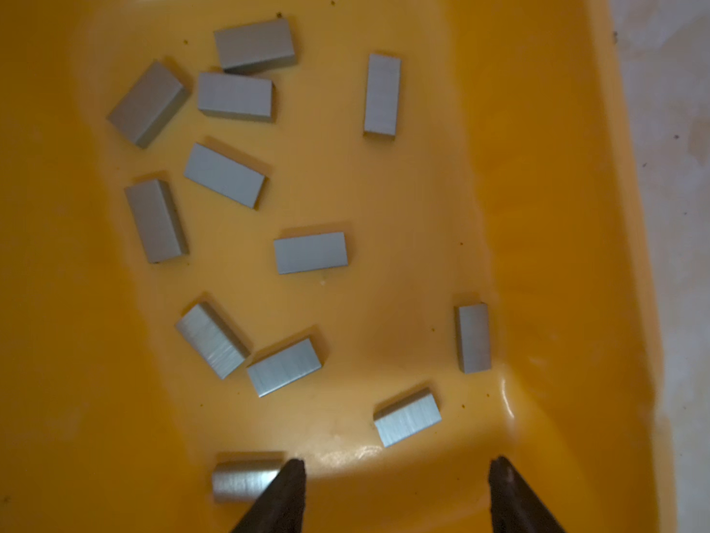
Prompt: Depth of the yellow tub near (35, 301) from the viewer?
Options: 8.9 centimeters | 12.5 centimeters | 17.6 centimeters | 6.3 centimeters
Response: 8.9 centimeters

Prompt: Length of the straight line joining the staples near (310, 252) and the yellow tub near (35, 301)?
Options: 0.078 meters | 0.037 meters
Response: 0.078 meters

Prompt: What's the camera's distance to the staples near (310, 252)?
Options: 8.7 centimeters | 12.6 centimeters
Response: 12.6 centimeters

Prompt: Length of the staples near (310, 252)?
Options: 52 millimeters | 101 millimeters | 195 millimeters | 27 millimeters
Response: 27 millimeters

